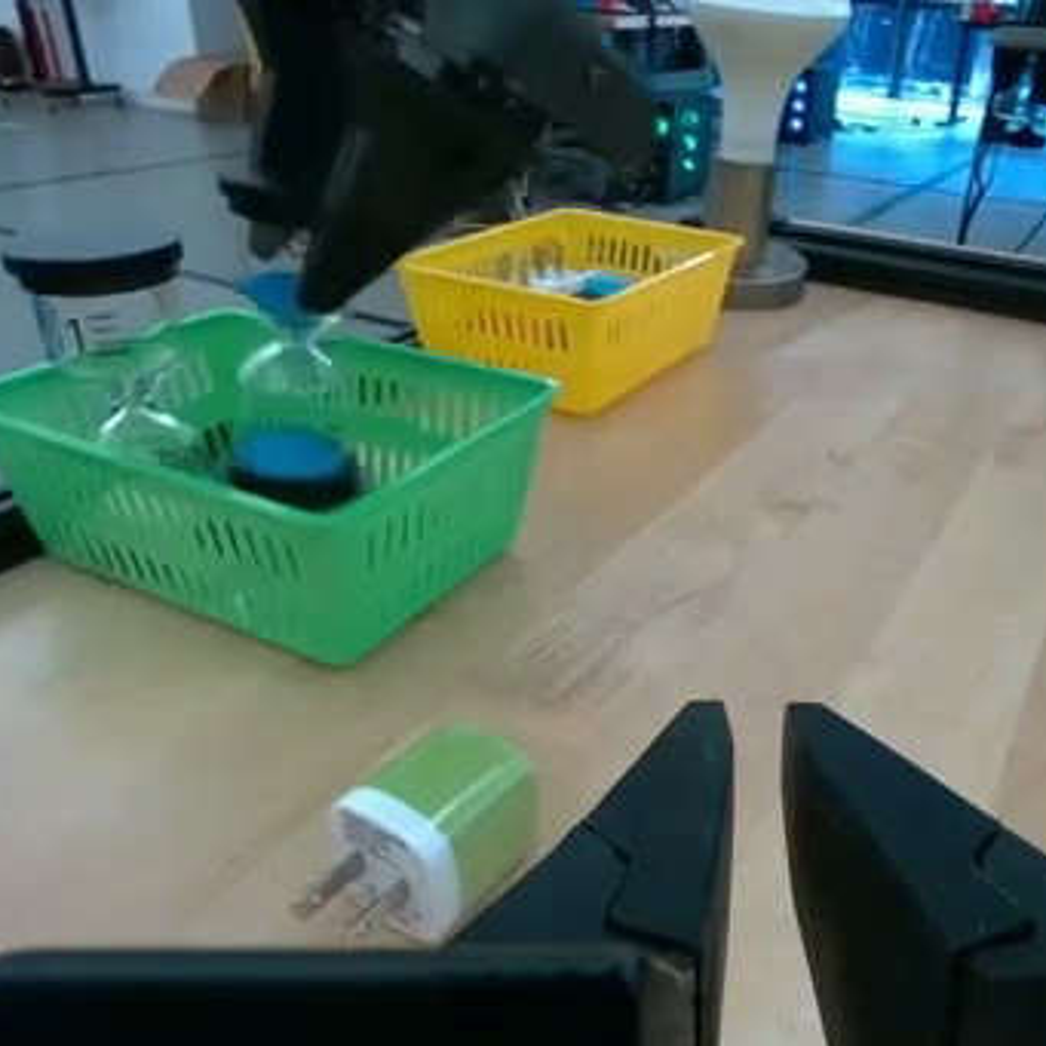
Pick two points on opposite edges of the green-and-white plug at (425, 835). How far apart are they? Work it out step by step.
Real size ≈ 4.4 cm
Edges: (359, 902), (513, 748)
Apparent size = sqrt((513 - 359)^2 + (902 - 748)^2) = 218 px
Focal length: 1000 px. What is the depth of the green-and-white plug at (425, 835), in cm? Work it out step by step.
Distance from the camera = focal length * real size / apparent size = 1000 * 4.4 / 218 = 20.2 cm
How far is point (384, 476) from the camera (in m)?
0.359
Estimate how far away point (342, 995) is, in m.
0.036
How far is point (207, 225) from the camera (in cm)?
369.3
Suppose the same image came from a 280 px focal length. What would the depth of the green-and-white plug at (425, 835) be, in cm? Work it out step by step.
Distance from the camera = focal length * real size / apparent size = 280 * 4.4 / 218 = 5.7 cm
